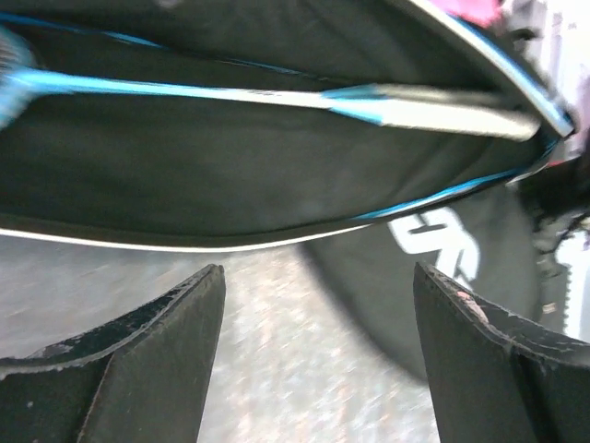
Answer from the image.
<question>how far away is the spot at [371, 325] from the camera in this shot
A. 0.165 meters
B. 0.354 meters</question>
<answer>B</answer>
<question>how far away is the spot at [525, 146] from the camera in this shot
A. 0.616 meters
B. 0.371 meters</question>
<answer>B</answer>
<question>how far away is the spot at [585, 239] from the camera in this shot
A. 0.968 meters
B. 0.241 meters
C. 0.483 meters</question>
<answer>C</answer>
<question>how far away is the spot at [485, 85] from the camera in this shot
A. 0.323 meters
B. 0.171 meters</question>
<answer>A</answer>
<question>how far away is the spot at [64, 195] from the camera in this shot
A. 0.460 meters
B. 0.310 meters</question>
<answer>B</answer>
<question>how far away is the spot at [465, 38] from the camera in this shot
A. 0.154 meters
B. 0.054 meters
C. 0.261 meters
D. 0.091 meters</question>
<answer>C</answer>
